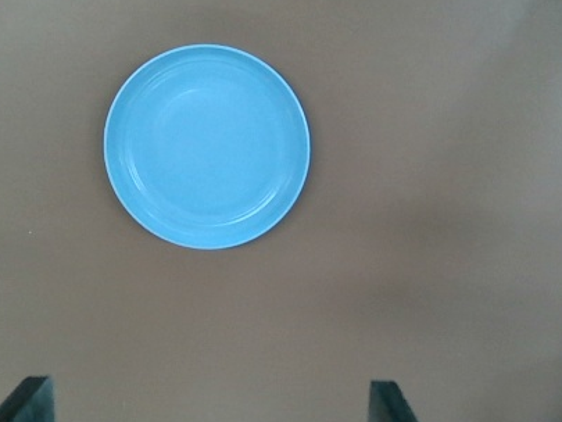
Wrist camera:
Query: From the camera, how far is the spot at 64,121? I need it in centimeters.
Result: ~52 centimeters
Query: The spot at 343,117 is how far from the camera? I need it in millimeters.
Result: ~537 millimeters
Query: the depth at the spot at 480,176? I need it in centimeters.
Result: ~56 centimeters
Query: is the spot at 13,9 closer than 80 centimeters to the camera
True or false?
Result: true
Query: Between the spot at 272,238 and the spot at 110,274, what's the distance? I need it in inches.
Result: ~7 inches
